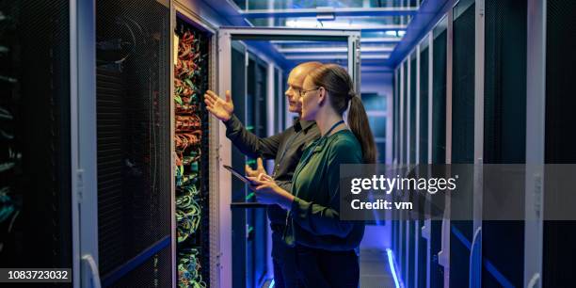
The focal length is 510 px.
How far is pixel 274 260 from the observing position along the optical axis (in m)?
2.35

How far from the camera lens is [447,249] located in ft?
7.89

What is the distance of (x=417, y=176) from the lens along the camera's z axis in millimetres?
3059

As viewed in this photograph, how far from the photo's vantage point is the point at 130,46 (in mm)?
1696

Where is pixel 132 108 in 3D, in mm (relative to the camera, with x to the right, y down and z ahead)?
(-535, -121, 1748)

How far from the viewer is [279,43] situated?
5199 mm

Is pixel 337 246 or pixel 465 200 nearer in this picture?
pixel 337 246

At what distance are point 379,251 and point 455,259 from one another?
443cm

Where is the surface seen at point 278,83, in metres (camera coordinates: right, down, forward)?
(-0.12, -0.73, 6.16)

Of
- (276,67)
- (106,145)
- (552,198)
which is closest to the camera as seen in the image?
(552,198)

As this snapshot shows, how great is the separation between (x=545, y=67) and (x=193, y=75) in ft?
6.63

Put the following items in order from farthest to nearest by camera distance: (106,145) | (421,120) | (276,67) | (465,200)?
(276,67), (421,120), (465,200), (106,145)

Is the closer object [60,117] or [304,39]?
[60,117]

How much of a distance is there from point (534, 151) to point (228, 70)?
2.03 meters

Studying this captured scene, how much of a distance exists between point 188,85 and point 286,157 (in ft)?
2.43

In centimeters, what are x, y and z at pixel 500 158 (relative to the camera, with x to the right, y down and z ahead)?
(75, 5, 179)

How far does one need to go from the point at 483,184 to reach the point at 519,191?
273mm

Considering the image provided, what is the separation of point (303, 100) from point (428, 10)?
1.55 meters

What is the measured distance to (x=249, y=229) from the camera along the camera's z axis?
14.6 ft

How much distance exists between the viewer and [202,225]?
3012 millimetres

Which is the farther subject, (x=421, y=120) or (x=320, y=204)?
(x=421, y=120)

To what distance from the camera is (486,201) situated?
188cm

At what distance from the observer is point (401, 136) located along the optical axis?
5336 mm
